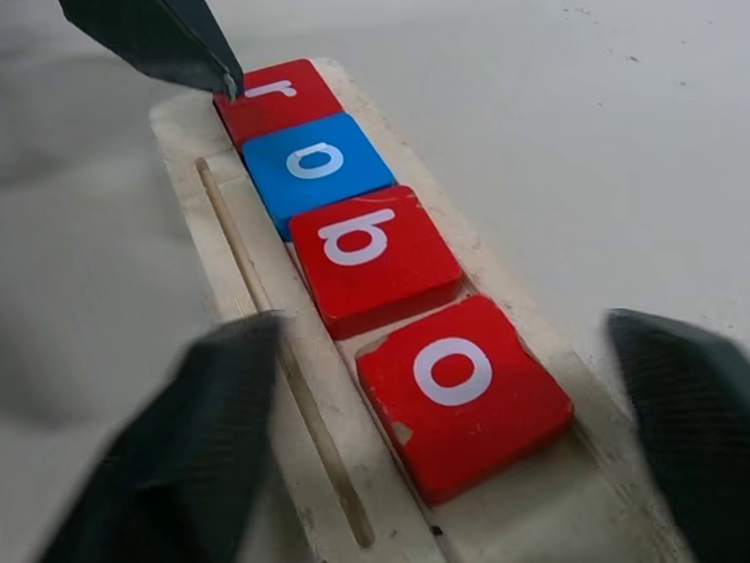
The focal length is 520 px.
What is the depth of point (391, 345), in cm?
9.7
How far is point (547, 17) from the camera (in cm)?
19.4
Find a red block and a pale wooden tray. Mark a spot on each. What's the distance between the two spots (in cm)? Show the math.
Red block: pixel (467, 404), depth ≈ 9.0 cm
Pale wooden tray: pixel (574, 517), depth ≈ 8.4 cm
Gap across the image ≈ 2.4 cm
Depth gap = 9.0 − 8.4 = 0.6 cm
Straight-line distance = √(gap across the image² + depth gap²) = √(2.4² + 0.6²) = 2.5 cm
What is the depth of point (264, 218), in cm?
12.4
